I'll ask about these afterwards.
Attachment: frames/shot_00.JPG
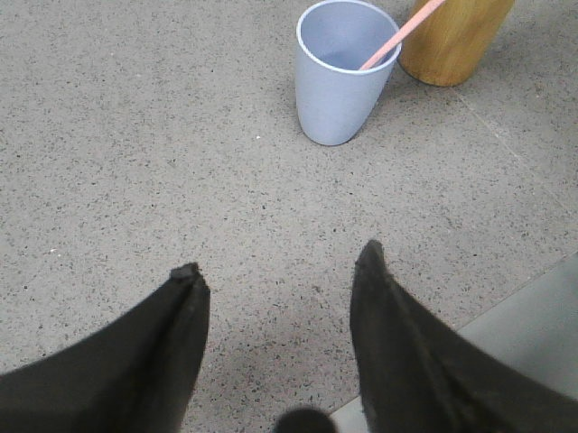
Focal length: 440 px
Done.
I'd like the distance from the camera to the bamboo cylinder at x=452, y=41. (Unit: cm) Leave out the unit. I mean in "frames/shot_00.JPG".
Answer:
40.7
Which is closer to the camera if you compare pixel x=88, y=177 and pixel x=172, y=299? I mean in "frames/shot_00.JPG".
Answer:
pixel x=172, y=299
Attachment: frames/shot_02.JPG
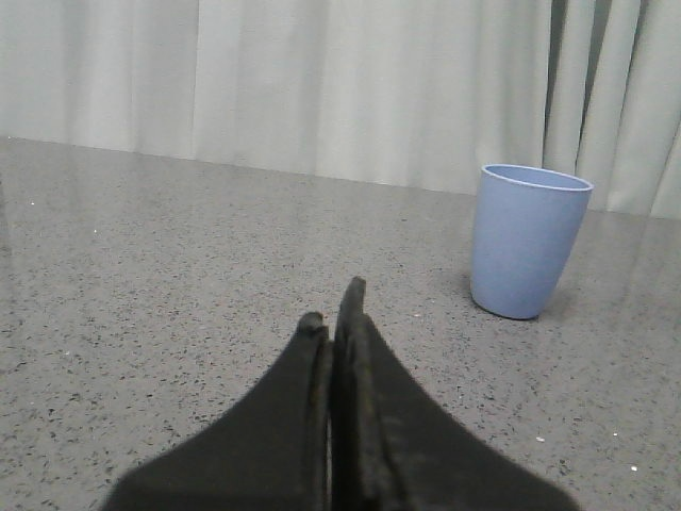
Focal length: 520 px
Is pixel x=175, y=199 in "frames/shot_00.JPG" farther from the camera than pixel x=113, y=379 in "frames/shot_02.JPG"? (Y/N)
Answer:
Y
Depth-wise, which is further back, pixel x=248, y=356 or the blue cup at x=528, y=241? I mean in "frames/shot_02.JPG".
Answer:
blue cup at x=528, y=241
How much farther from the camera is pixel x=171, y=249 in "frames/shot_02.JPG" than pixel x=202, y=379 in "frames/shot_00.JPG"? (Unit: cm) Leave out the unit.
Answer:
14.6
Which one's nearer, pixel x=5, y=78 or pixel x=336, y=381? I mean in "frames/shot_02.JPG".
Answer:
pixel x=336, y=381
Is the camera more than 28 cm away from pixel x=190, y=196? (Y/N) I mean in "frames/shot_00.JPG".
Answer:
Y
